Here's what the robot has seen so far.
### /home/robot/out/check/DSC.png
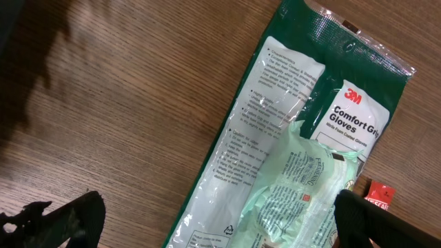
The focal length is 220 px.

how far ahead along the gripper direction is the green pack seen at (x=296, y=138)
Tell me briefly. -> 2.2 inches.
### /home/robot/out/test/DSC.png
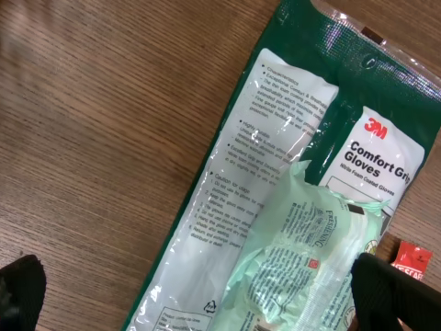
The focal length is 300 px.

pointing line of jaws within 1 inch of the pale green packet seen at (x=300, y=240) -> No.
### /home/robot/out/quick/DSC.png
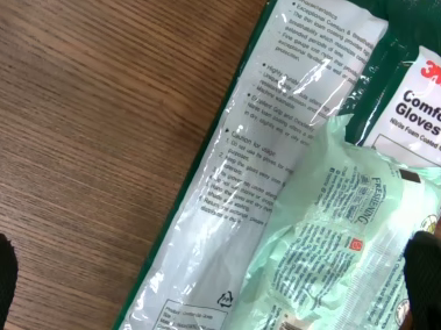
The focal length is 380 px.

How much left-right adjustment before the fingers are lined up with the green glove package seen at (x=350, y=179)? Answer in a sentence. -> My estimate is 2.2 inches to the right.
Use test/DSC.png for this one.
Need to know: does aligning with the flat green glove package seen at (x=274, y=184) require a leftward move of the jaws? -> No.
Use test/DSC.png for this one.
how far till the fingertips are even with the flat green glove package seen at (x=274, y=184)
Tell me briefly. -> 3.5 inches.
